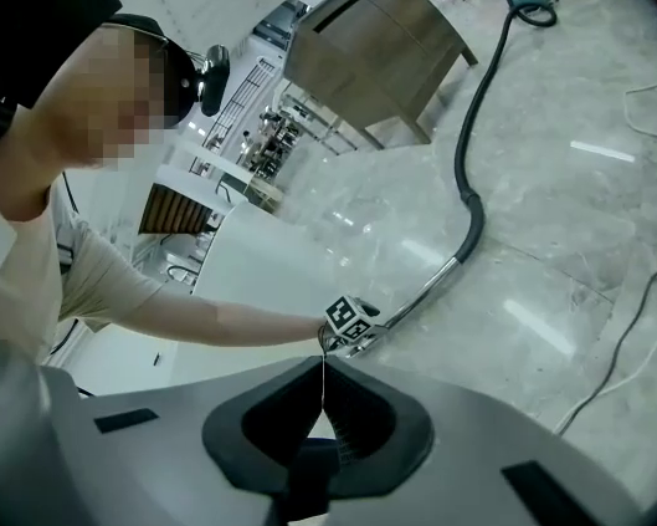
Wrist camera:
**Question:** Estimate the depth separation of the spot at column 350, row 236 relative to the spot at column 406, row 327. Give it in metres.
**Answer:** 0.459m

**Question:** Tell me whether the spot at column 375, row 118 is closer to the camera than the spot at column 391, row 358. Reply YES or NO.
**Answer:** NO

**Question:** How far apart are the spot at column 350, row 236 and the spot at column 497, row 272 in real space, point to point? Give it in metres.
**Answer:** 0.687m

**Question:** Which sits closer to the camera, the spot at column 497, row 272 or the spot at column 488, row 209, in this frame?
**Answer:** The spot at column 497, row 272

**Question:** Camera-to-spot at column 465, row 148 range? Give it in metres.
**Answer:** 0.545m

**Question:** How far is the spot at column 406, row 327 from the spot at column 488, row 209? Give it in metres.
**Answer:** 0.412m

